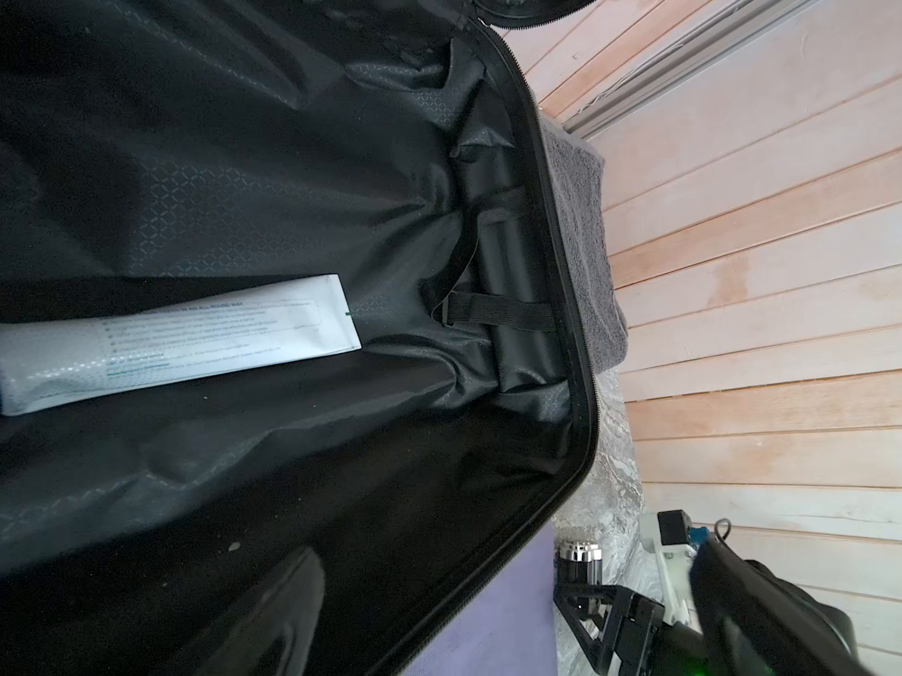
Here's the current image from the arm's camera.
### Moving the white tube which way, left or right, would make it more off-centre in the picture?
Left.

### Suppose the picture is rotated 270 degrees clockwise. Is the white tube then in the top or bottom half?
Bottom.

